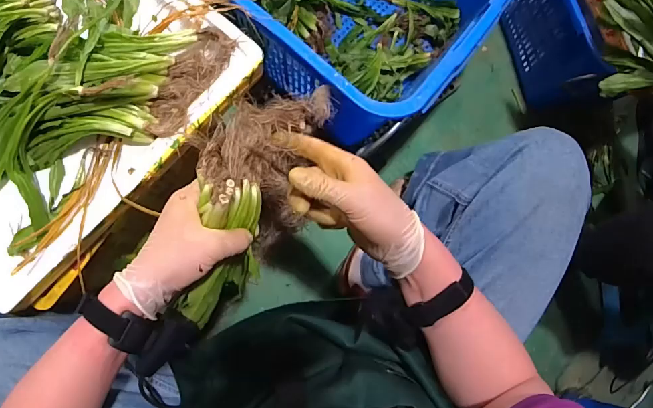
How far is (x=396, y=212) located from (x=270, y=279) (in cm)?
45.5

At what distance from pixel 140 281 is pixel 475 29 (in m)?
0.520

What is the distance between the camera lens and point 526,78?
85.3 cm

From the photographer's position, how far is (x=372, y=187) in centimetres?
35.3

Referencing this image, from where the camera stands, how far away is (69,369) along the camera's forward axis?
0.261 m

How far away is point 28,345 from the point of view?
0.328m

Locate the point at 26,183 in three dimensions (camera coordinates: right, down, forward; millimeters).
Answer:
(-339, -14, 379)

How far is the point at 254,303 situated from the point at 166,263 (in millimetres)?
462

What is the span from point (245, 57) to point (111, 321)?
1.022ft

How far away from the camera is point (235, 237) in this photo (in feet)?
1.145

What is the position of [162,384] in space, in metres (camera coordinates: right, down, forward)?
(-0.177, 0.219, 0.423)

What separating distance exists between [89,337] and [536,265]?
0.427m

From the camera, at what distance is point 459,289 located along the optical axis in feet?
1.151

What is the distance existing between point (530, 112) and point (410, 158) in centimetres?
35.2

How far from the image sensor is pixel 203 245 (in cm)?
32.5

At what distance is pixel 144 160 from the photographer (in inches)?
16.14

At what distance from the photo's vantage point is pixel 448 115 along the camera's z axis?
32.77 inches

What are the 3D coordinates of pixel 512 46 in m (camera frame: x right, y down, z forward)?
(0.473, -0.351, 0.877)
